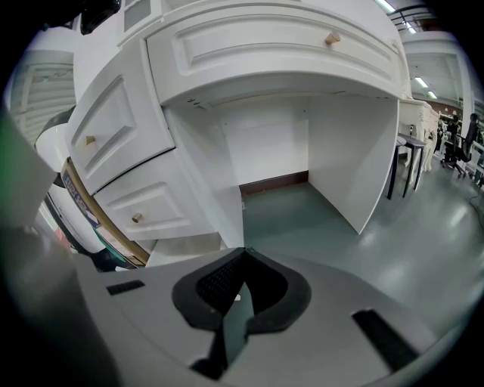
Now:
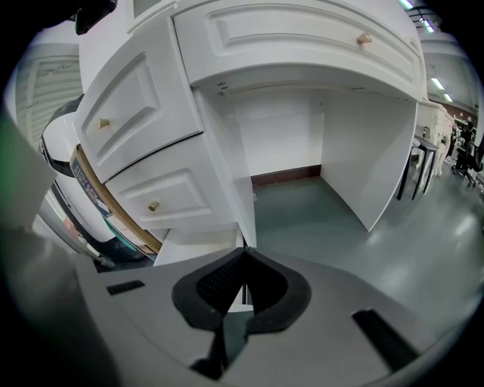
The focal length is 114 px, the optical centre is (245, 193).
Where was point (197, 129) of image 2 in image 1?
[168, 145]
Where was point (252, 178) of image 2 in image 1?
[240, 186]
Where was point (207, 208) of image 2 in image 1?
[186, 219]
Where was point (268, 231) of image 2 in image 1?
[258, 239]
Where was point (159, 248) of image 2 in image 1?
[147, 259]
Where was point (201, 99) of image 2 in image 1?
[172, 117]
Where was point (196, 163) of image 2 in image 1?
[171, 177]
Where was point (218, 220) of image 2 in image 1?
[199, 230]
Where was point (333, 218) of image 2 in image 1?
[322, 223]
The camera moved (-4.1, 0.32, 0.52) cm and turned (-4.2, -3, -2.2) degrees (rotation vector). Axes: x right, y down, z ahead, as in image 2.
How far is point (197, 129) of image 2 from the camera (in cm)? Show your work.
Same point in image 1: (168, 145)
Lens distortion: too large to triangulate
Depth ≈ 15.1 cm
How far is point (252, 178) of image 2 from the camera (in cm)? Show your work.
Same point in image 1: (240, 186)
Lens distortion: small
Corrected for the turn = (240, 186) rotated by (4.2, 3, 2.2) degrees = (246, 177)
Disparity in x = 246 - 252 = -6 px, too small to triangulate
Depth ≈ 92.1 cm
